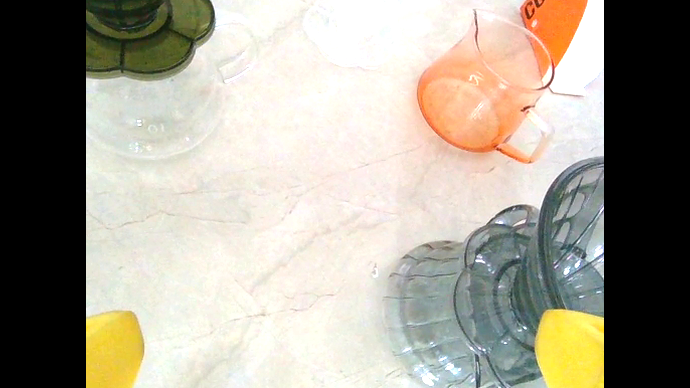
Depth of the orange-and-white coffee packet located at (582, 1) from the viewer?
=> About 39.6 cm
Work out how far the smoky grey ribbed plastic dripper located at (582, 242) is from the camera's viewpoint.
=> About 20.0 cm
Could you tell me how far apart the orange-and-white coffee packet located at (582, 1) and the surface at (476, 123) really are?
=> About 18.7 cm
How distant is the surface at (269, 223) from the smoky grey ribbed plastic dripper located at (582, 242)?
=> About 20.1 cm
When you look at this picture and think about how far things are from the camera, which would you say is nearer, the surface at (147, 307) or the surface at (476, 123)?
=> The surface at (147, 307)
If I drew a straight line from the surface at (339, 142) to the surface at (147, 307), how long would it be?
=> About 19.3 cm
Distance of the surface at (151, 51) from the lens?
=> About 21.2 cm
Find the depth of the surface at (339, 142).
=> About 34.2 cm
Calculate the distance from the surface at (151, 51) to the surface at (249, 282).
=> About 15.9 cm
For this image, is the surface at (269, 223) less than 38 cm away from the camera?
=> Yes
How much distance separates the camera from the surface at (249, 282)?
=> About 27.6 cm
